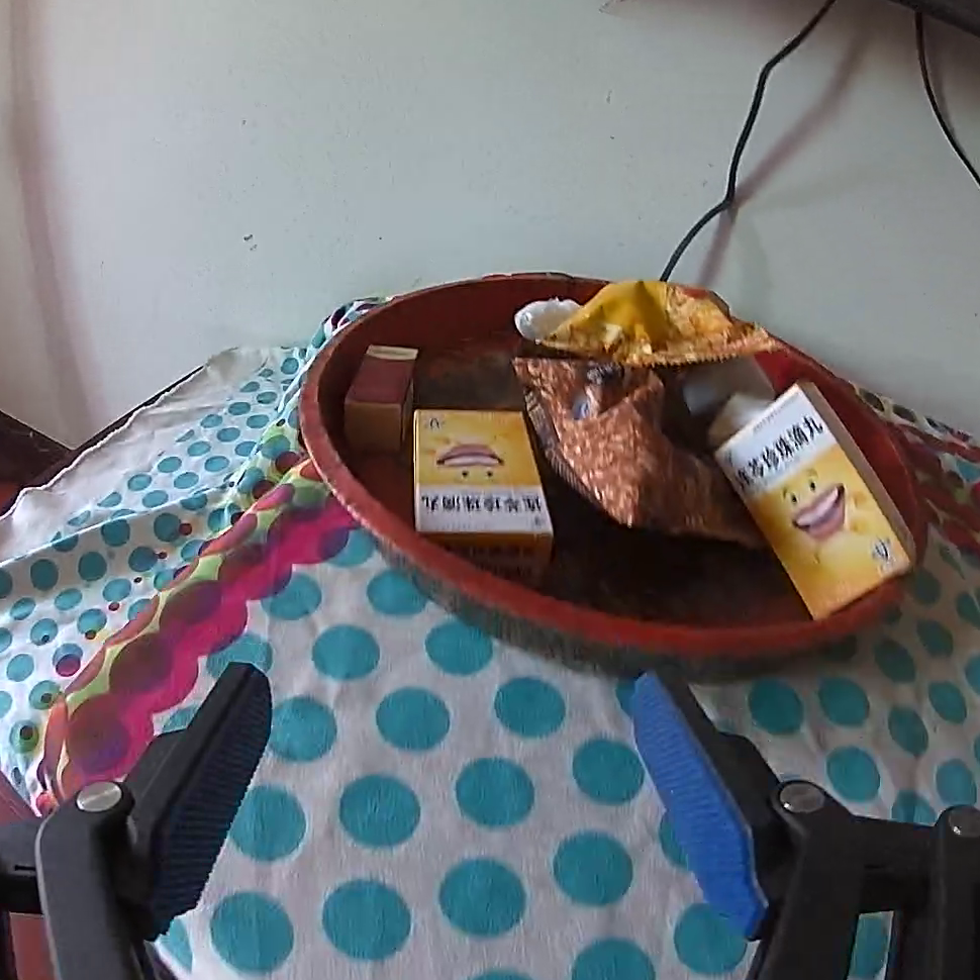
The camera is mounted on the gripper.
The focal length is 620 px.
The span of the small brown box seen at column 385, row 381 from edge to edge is 0.03 meters.
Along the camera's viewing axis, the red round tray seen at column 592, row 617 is 0.19 meters out.
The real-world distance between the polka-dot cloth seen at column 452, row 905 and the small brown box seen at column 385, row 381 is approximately 0.24 meters.
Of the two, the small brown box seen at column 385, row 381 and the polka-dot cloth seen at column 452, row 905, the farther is the small brown box.
